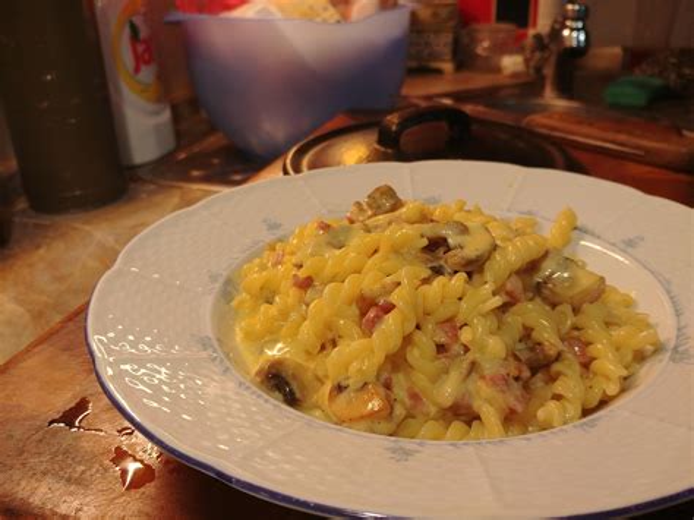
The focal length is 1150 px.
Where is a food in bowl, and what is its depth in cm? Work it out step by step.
Position in the image: (435, 322)
Endpoints: (233, 305), (658, 340)
Size in pixels = √((658 − 233)² + (340 − 305)²) = 426 px
Real size ≈ 17.2 cm
Depth = focal length × real size / size in pixels = 1150 × 17.2 / 426 = 46.4 cm
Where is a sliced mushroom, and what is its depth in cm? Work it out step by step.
Position in the image: (461, 243)
Endpoints: (422, 229), (489, 254)
Size in pixels = √((489 − 422)² + (254 − 229)²) = 72 px
Real size ≈ 3.0 cm
Depth = focal length × real size / size in pixels = 1150 × 3.0 / 72 = 47.9 cm
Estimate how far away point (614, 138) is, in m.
0.642
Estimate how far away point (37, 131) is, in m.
0.658
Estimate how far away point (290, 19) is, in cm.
69.9
